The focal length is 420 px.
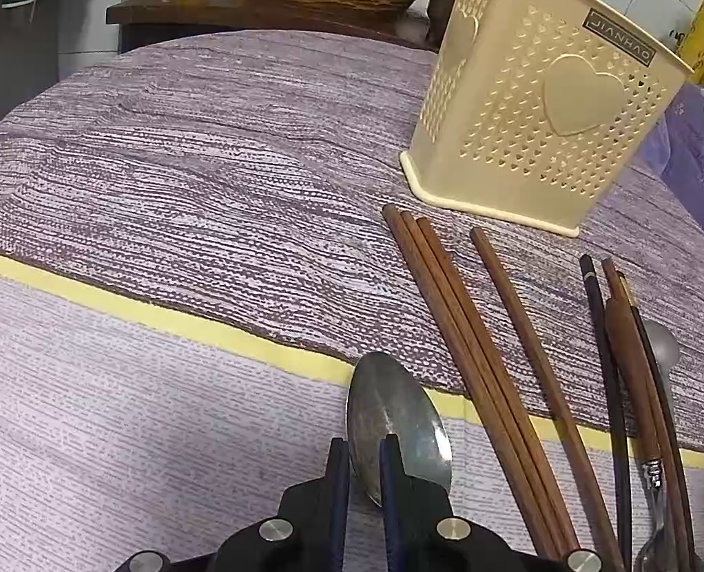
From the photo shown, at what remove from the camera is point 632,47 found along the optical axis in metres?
0.166

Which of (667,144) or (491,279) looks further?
(667,144)

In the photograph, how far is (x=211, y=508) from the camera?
0.352 ft

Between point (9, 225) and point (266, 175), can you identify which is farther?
point (266, 175)

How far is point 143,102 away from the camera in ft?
0.886

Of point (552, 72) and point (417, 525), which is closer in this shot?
point (417, 525)

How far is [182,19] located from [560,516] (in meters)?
0.852

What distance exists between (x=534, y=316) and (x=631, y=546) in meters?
0.122

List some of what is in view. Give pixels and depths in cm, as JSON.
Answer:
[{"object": "cream perforated utensil holder", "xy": [543, 113], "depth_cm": 20.6}, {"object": "chopsticks", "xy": [474, 361], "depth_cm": 16.6}, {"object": "metal spoon", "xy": [399, 423], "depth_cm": 12.8}]

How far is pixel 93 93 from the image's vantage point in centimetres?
27.3

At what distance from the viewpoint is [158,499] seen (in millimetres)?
105

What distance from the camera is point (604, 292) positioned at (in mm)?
240

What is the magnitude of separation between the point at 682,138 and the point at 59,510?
120.5 centimetres

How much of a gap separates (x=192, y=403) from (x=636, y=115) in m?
0.276

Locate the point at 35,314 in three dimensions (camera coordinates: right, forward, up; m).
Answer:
(-0.127, 0.134, -0.007)

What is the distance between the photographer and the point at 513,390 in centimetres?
15.9

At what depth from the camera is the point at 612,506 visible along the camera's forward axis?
0.442 feet

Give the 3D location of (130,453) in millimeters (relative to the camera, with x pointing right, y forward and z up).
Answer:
(-70, 112, -50)
